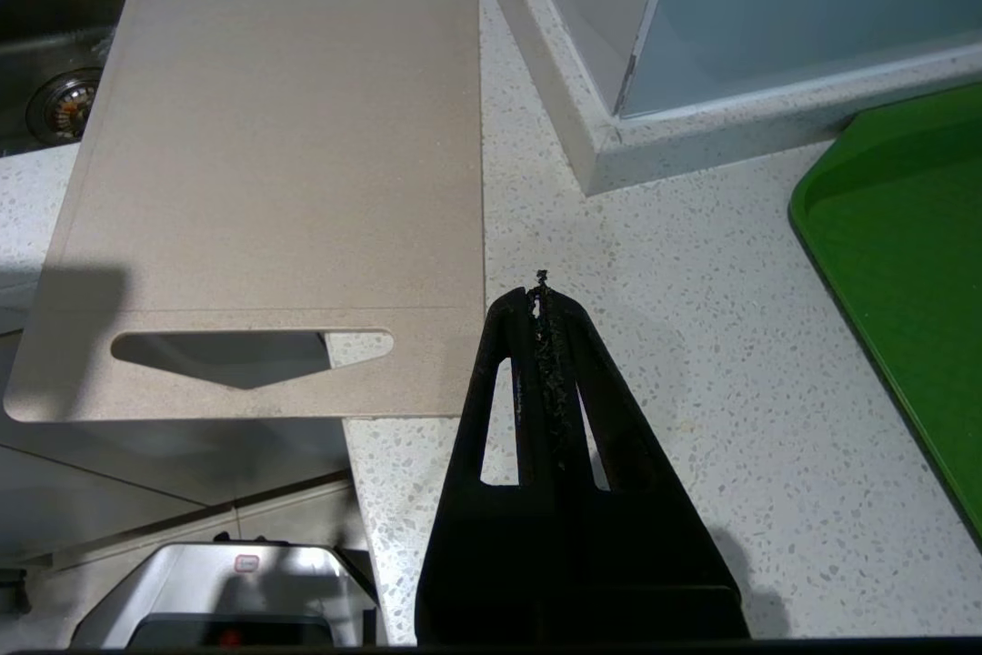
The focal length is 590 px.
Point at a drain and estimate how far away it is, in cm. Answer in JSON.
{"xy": [63, 98], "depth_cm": 65.2}
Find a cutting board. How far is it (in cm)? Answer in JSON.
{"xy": [273, 206], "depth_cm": 35.2}
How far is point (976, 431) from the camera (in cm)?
30.6
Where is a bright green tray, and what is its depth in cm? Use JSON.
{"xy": [924, 210], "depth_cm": 36.2}
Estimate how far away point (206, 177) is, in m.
0.360
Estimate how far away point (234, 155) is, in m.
0.366
